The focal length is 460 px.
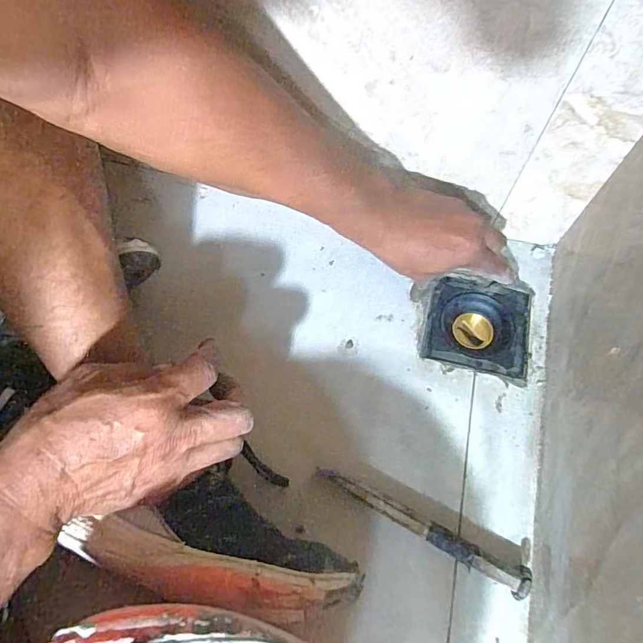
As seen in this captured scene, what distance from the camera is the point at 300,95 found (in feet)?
1.31

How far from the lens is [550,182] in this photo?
1.424ft

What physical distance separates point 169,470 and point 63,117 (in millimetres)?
219

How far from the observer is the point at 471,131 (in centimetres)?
40.4

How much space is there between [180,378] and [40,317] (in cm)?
12.7

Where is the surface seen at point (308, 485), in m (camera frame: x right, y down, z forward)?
(-0.011, 0.142, 0.398)

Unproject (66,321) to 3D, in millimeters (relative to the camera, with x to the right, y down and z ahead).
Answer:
(-187, 0, 337)

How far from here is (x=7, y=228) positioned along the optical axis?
1.016 feet

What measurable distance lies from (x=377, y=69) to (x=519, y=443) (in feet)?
1.13

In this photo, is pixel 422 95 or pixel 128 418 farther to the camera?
pixel 422 95

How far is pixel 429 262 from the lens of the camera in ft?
1.34

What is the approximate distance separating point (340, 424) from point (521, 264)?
10.40 inches

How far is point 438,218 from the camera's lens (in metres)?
0.40

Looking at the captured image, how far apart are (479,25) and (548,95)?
80 millimetres

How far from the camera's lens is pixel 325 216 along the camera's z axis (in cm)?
37.0

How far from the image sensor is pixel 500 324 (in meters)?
0.48

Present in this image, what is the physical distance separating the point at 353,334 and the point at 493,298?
0.512 ft

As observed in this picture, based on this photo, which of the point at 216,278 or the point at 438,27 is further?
the point at 216,278

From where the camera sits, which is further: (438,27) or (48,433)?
(438,27)

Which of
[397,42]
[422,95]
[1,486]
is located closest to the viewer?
[1,486]

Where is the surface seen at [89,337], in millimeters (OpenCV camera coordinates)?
(-175, 12, 348)

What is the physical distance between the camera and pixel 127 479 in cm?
28.3

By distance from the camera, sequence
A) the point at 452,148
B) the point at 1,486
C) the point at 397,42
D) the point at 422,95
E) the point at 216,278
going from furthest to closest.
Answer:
the point at 216,278 → the point at 452,148 → the point at 422,95 → the point at 397,42 → the point at 1,486
